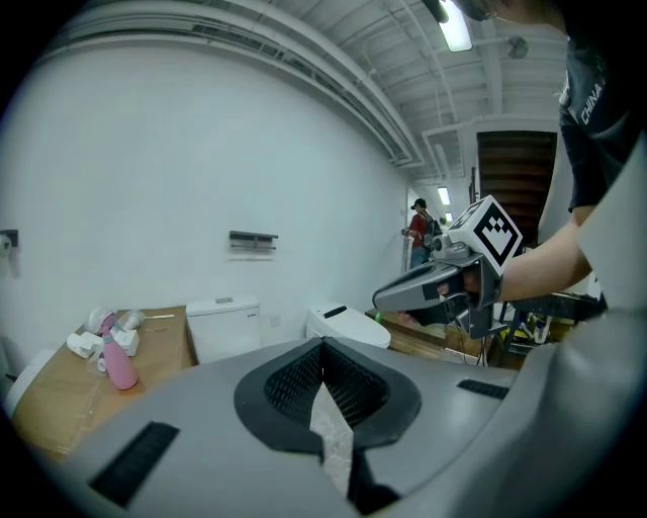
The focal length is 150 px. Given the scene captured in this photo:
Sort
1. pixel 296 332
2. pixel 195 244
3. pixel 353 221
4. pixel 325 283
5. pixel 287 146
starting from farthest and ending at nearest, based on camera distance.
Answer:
pixel 353 221 → pixel 325 283 → pixel 296 332 → pixel 287 146 → pixel 195 244

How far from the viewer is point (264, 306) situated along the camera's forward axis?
1.077 meters

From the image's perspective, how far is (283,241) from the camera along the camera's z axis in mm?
1130

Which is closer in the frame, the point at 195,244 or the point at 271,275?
the point at 195,244

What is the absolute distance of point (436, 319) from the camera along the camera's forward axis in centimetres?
18.8

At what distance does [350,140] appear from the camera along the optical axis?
1.487 metres

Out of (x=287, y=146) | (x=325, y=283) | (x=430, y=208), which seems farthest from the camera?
(x=430, y=208)

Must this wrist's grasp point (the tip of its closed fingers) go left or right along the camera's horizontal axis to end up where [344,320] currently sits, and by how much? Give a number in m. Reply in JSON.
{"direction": "right", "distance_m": 0.166}

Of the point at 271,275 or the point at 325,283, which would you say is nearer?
the point at 271,275

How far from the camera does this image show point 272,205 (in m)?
1.033

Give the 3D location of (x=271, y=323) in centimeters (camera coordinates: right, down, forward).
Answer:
(-40.6, 49.2, 113.1)

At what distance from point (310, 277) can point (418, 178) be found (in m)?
3.424

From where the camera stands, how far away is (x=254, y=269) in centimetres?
100.5

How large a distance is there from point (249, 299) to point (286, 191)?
817 millimetres

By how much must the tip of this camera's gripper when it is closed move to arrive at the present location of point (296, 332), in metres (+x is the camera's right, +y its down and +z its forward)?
(-0.244, 0.593, 1.196)

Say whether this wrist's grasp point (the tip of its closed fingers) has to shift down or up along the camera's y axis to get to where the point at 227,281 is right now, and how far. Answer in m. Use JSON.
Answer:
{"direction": "down", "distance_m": 0.078}

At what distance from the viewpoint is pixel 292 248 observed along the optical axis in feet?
3.907

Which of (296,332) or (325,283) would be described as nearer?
(296,332)

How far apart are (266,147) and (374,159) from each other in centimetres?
158.5

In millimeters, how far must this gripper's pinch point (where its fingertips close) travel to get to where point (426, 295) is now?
109

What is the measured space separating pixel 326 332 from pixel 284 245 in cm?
72.9

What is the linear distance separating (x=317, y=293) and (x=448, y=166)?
3117 millimetres

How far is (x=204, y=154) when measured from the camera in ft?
2.219

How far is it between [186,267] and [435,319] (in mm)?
1097

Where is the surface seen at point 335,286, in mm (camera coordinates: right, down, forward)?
(130, 266, 1572)

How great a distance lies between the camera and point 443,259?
16.6 cm

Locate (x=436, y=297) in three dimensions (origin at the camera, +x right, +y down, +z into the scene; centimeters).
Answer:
(12.2, 3.9, 14.0)
